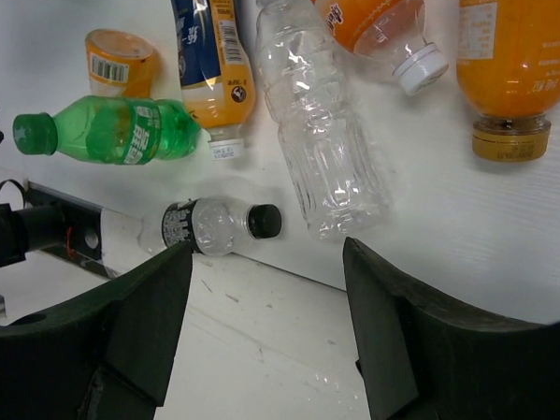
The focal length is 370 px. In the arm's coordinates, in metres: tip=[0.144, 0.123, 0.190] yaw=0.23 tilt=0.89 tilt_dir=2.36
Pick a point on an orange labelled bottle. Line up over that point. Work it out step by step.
Orange labelled bottle: at (215, 69)
Where the gripper would land: (393, 193)
Error right in the picture ≈ -0.123 m
Error up in the picture ≈ 0.098 m
Picture right, in the arm's axes = (cos(yaw), sin(yaw)) = (cos(0.23), sin(0.23)) = (0.974, 0.228)
Picture up, in the arm's axes = (-sin(yaw), cos(yaw)) = (-0.228, 0.974)
Move = error right · picture right + error up · picture up = -0.123 · (0.974, 0.228) + 0.098 · (-0.228, 0.974) = (-0.142, 0.067) m
Goal = tip + move = (0.144, 0.123) + (-0.142, 0.067) = (0.002, 0.190) m
Length of the move = √((-0.142)² + 0.067²) = 0.157 m
Lined up before the move (within 0.02 m)? 0.157 ≥ 0.02, so no
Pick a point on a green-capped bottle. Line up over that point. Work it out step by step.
Green-capped bottle: at (107, 130)
Where the gripper would land: (393, 193)
Error right in the picture ≈ -0.194 m
Error up in the picture ≈ 0.053 m
Picture right, in the arm's axes = (cos(yaw), sin(yaw)) = (cos(0.23), sin(0.23)) = (0.974, 0.228)
Picture up, in the arm's axes = (-sin(yaw), cos(yaw)) = (-0.228, 0.974)
Move = error right · picture right + error up · picture up = -0.194 · (0.974, 0.228) + 0.053 · (-0.228, 0.974) = (-0.201, 0.007) m
Goal = tip + move = (0.144, 0.123) + (-0.201, 0.007) = (-0.057, 0.130) m
Length of the move = √((-0.201)² + 0.007²) = 0.201 m
Lined up before the move (within 0.02 m)? 0.201 ≥ 0.02, so no
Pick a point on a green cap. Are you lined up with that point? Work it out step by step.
Green cap: at (34, 130)
Where the gripper would land: (393, 193)
Error right in the picture ≈ -0.205 m
Error up in the picture ≈ 0.052 m
Picture right, in the arm's axes = (cos(yaw), sin(yaw)) = (cos(0.23), sin(0.23)) = (0.974, 0.228)
Picture up, in the arm's axes = (-sin(yaw), cos(yaw)) = (-0.228, 0.974)
Move = error right · picture right + error up · picture up = -0.205 · (0.974, 0.228) + 0.052 · (-0.228, 0.974) = (-0.212, 0.004) m
Goal = tip + move = (0.144, 0.123) + (-0.212, 0.004) = (-0.068, 0.127) m
Length of the move = √((-0.212)² + 0.004²) = 0.212 m
Lined up (within 0.02 m)? 0.212 ≥ 0.02, so no
